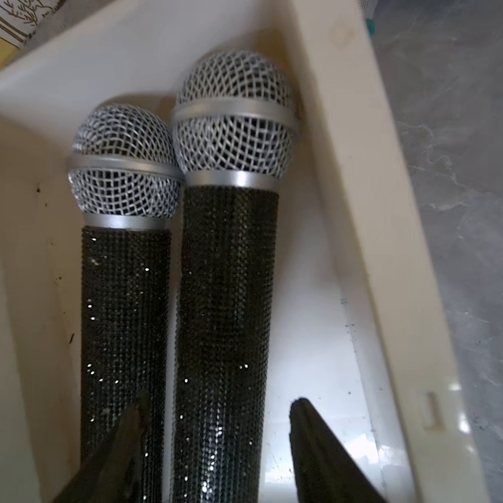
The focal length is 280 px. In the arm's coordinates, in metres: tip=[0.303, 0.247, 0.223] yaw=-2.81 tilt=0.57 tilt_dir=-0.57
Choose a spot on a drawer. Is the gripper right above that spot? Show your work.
Drawer: at (365, 218)
Going straight down, the gripper lands at: (292, 299)
Offset right in the picture: about 0.043 m
Offset up in the picture: about 0.060 m
Picture right, in the arm's axes = (cos(yaw), sin(yaw)) = (cos(-2.81), sin(-2.81)) = (-0.946, -0.326)
Picture up, in the arm's axes = (-sin(yaw), cos(yaw)) = (0.326, -0.946)
Move = offset right * picture right + offset up * picture up = 0.043 * (-0.946, -0.326) + 0.060 * (0.326, -0.946) = (-0.021, -0.071) m
New position = tip + move = (0.303, 0.247) + (-0.021, -0.071) = (0.282, 0.176) m
Distance to move = sqrt((-0.021)^2 + (-0.071)^2) = 0.074 m
Lined up (within 0.02 m)? 0.074 >= 0.02, so no
